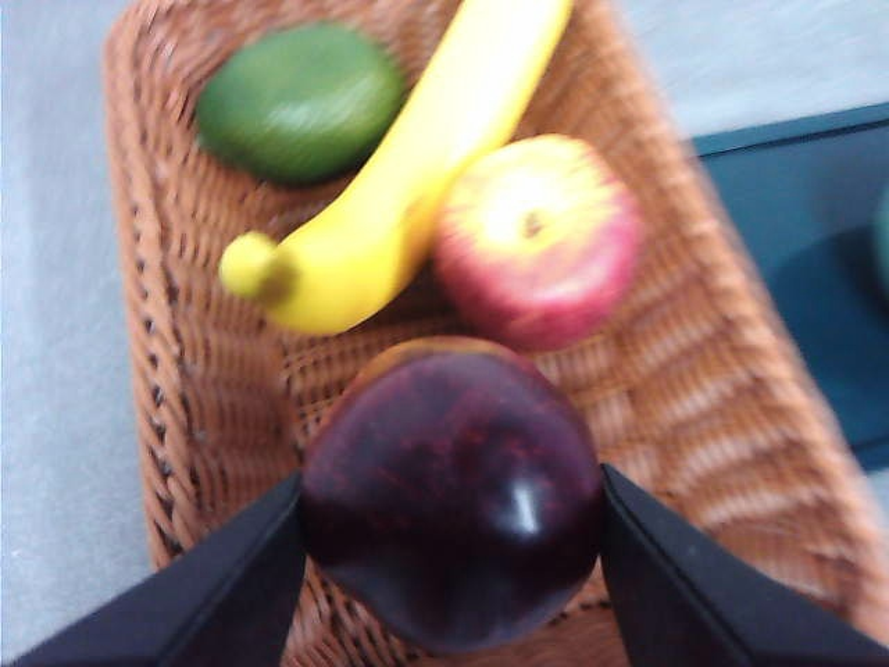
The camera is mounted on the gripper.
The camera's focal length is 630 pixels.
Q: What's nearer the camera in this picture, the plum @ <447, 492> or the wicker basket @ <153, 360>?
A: plum
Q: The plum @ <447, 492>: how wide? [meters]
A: 0.050
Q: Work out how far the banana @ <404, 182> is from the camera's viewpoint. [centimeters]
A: 22.3
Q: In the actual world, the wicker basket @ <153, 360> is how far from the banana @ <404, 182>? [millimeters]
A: 101
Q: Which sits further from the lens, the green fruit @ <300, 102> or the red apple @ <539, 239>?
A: green fruit
